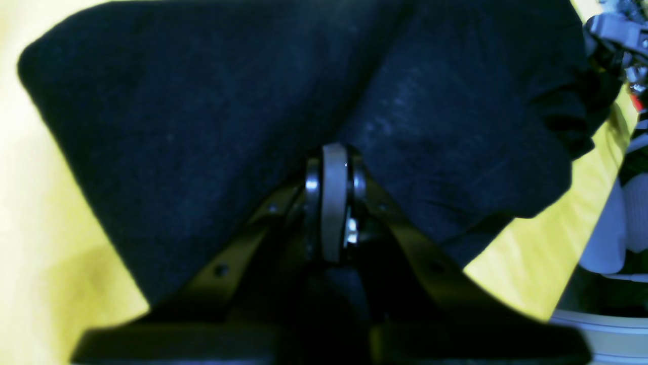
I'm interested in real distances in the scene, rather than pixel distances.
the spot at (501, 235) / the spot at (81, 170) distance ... 233 mm
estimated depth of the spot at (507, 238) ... 194 mm
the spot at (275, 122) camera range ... 129 mm
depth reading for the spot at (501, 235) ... 191 mm
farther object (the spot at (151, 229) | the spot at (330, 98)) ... the spot at (330, 98)
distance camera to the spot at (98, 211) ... 97 mm
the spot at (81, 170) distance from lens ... 97 mm
